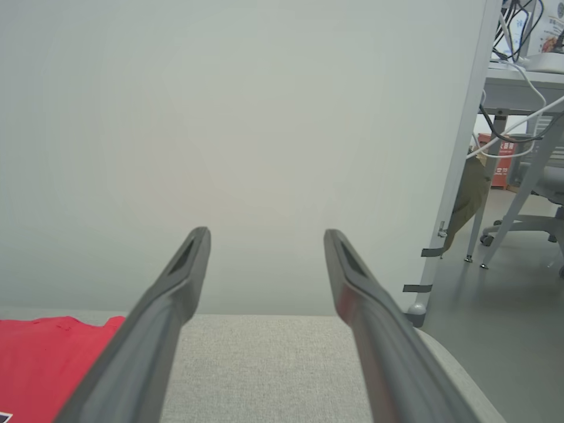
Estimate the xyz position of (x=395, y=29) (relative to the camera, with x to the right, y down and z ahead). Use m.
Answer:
(0.187, -0.303, 0.487)

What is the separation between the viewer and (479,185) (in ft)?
3.058

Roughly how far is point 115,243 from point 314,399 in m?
0.519

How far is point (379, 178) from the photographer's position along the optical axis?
581 mm

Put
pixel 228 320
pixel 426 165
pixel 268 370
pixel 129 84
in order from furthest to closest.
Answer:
pixel 426 165, pixel 129 84, pixel 228 320, pixel 268 370

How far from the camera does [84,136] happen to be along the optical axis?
0.525 m

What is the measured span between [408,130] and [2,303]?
1022 mm

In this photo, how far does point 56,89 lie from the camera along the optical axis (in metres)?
0.493

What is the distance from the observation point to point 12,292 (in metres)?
0.643

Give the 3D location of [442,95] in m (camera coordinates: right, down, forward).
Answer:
(0.282, -0.205, 0.528)

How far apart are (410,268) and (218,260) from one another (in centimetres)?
42.4

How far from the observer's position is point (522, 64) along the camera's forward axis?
22.86 inches

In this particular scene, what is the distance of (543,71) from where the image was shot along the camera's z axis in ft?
1.873

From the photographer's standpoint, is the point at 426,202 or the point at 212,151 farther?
the point at 426,202

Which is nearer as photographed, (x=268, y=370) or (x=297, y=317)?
(x=268, y=370)

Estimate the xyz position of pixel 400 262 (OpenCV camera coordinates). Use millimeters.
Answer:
(259, 113, 654)

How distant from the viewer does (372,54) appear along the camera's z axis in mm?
501

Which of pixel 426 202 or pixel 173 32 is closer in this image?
pixel 173 32

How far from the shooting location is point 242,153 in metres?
0.551

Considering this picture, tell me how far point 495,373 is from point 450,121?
80.0 centimetres

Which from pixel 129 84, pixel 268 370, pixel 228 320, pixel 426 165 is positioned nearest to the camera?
pixel 268 370

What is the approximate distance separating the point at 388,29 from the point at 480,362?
0.991m

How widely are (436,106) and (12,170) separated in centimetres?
84.6
